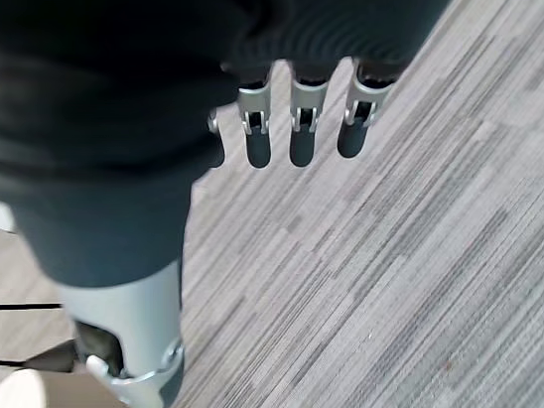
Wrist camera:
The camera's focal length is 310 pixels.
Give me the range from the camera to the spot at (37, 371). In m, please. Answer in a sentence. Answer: The spot at (37, 371) has a depth from the camera of 0.751 m.
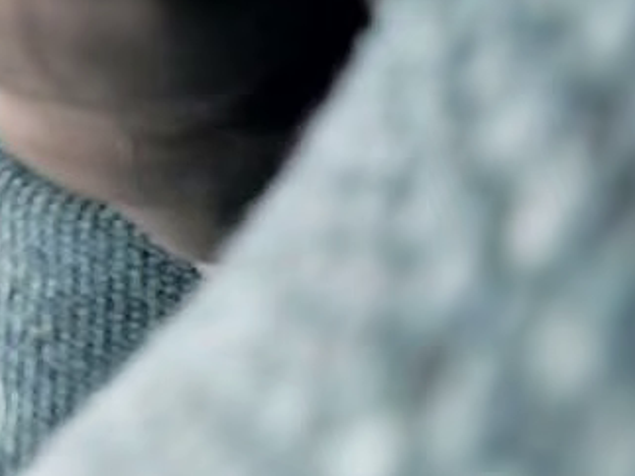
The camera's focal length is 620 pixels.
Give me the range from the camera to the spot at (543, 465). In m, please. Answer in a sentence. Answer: The spot at (543, 465) has a depth from the camera of 0.052 m.
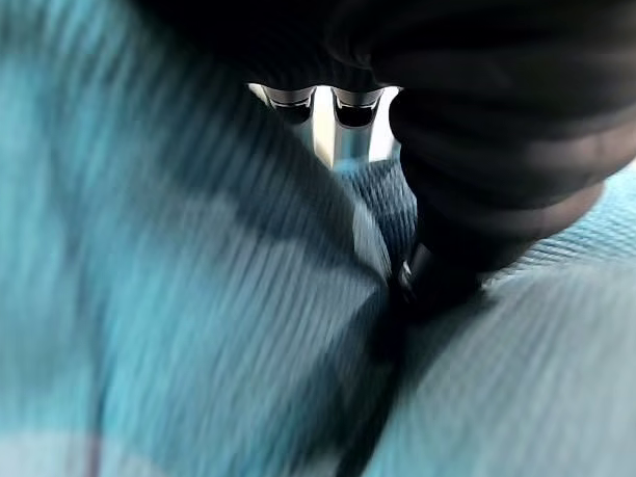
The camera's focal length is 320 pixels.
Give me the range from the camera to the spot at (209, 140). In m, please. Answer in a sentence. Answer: The spot at (209, 140) has a depth from the camera of 0.069 m.
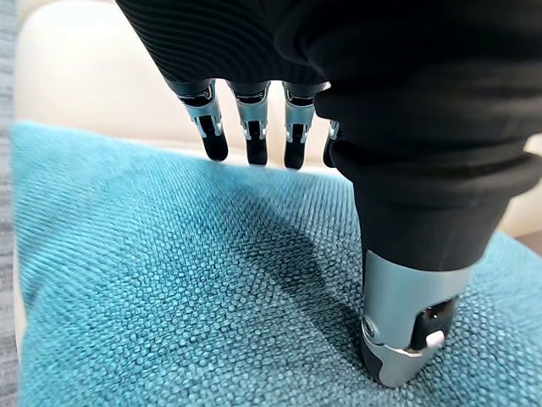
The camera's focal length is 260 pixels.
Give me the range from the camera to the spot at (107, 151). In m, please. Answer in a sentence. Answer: The spot at (107, 151) has a depth from the camera of 0.159 m.
